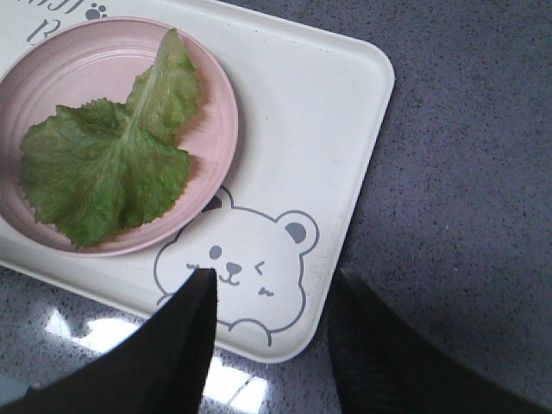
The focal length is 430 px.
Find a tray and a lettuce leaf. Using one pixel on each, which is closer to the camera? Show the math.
Tray: at (313, 88), depth ≈ 35.4 cm
Lettuce leaf: at (104, 172), depth ≈ 31.2 cm
Depths: 31.2 < 35.4
Closer to the camera: lettuce leaf
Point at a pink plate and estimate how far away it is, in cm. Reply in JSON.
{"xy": [92, 59], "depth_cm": 36.8}
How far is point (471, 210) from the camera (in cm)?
32.0
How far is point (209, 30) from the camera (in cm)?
37.5
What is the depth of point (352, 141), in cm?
33.8
